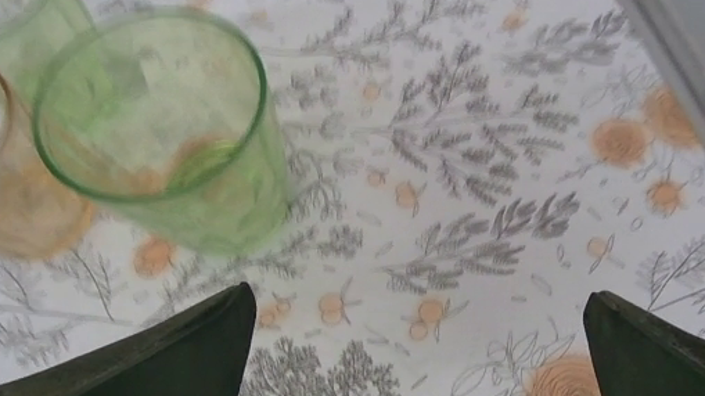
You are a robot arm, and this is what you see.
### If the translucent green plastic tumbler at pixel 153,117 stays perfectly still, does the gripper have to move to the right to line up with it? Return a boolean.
false

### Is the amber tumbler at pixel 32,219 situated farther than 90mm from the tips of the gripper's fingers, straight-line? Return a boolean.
true

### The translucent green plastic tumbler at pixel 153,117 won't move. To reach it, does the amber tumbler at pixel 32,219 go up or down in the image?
up

